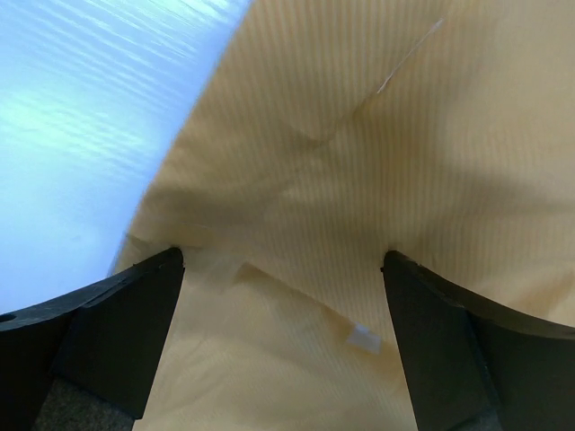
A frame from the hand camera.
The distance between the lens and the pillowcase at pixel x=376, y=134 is thirteen centimetres.
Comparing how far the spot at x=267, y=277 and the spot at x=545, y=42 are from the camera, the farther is the spot at x=267, y=277.
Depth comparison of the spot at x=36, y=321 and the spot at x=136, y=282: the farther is the spot at x=136, y=282.
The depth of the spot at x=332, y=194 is fourteen centimetres.
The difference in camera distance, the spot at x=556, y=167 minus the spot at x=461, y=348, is six centimetres.
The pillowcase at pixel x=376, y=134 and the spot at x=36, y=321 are eleven centimetres apart.
